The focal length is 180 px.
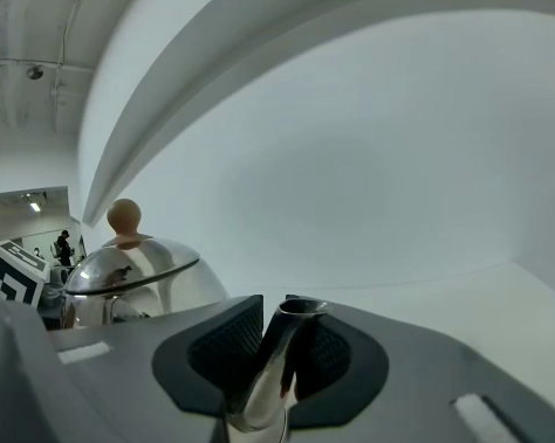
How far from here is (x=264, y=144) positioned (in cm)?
39.3

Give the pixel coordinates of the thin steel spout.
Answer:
(267, 376)

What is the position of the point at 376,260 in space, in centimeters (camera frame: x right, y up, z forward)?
(20.0, -8.0, 32.9)

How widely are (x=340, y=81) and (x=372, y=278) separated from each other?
41.4cm

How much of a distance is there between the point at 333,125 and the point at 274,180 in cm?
17.5

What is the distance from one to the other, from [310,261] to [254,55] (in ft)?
1.787

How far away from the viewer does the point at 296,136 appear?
35.3 cm

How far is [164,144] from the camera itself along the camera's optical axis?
59.0 centimetres

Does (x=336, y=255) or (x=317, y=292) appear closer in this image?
(x=336, y=255)

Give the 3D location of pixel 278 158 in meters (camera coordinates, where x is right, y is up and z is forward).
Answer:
(0.001, 0.143, 0.385)

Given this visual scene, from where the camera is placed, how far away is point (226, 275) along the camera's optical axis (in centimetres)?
55.6

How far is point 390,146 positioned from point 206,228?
54.2 cm

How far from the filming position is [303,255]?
407 millimetres

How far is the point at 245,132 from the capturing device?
0.411m

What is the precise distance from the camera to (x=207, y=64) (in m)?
0.408

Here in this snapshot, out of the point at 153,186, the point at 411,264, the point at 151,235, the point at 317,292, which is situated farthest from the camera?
the point at 151,235

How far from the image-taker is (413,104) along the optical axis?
0.233 m

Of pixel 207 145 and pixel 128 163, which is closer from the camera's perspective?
pixel 207 145
